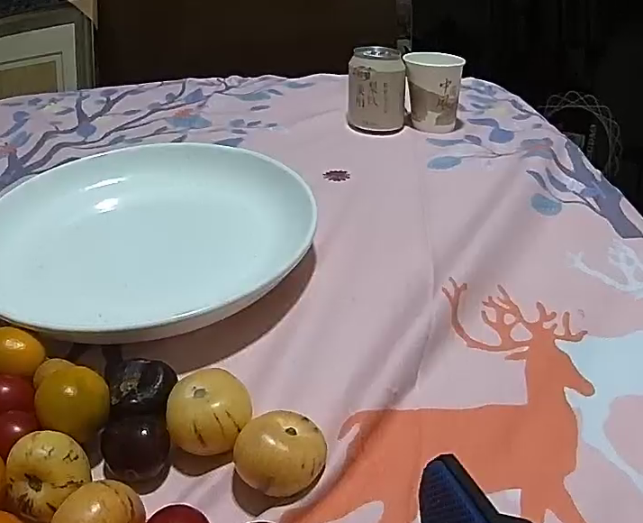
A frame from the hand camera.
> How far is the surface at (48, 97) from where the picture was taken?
0.761 meters
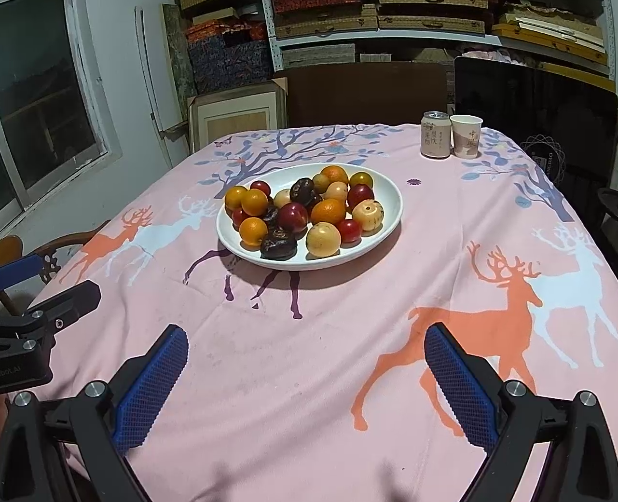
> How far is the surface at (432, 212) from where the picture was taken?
0.406 meters
